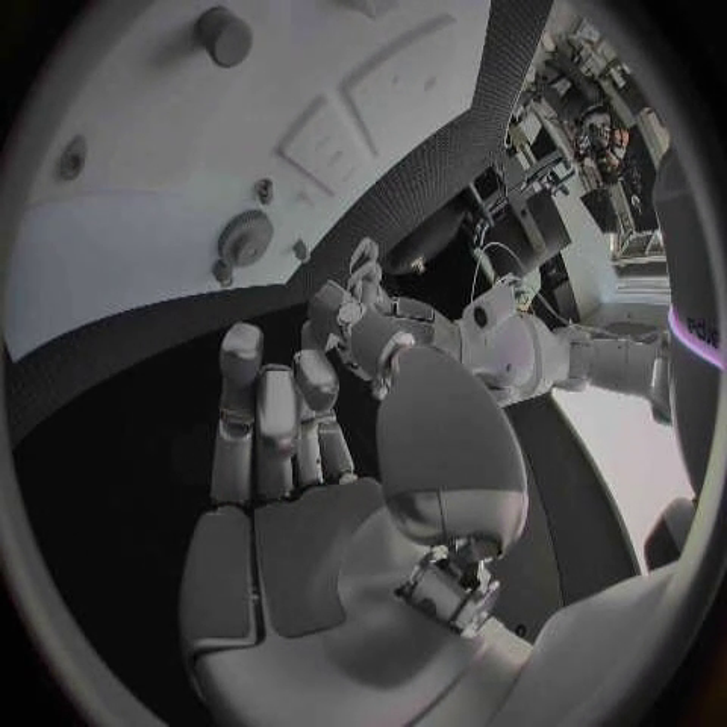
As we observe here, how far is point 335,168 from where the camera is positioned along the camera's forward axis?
0.18 m

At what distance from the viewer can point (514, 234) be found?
89.7 centimetres

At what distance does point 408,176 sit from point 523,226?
1.04m

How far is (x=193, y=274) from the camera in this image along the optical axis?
16.4cm

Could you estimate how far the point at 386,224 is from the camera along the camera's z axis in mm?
447

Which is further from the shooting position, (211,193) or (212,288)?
(212,288)

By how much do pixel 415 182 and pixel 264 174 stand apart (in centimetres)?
30.9

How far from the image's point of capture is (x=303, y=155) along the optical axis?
13.8 cm

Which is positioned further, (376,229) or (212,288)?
(376,229)

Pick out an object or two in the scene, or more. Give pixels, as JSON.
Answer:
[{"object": "round knob", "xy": [221, 34]}]

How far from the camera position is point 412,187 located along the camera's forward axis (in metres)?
0.34

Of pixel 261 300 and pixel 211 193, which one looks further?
pixel 261 300

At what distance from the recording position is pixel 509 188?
77.8 cm

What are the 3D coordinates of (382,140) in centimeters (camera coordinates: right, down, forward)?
(2.8, -20.4, 17.9)

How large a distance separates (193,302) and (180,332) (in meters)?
0.06

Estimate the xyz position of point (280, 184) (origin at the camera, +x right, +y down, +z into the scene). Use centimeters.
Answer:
(-7.3, -13.6, 15.8)

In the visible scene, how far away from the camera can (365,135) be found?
159 millimetres

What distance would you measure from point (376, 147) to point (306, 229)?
0.13 m
